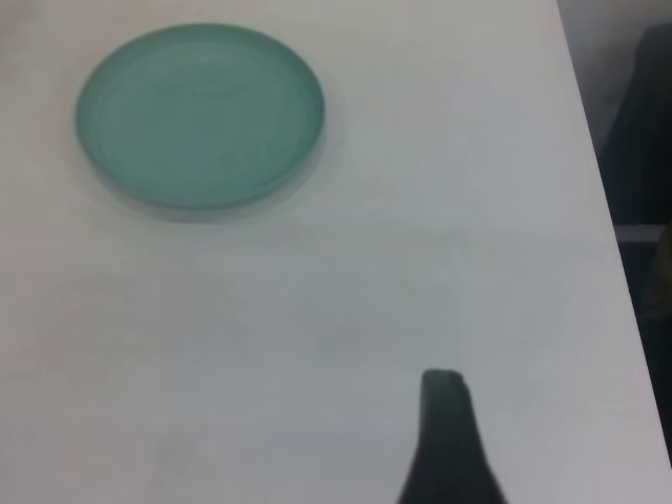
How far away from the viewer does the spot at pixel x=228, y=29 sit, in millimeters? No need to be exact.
About 593 millimetres.
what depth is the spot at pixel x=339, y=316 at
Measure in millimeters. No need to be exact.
Roughly 471 millimetres from the viewpoint.
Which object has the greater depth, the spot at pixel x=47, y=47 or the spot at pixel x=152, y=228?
Farther: the spot at pixel x=47, y=47
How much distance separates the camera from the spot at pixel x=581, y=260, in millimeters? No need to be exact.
510 millimetres, roughly.
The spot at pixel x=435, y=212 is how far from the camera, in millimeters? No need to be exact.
525 millimetres.
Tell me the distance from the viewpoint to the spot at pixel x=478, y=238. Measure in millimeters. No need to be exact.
I'd say 514 millimetres.
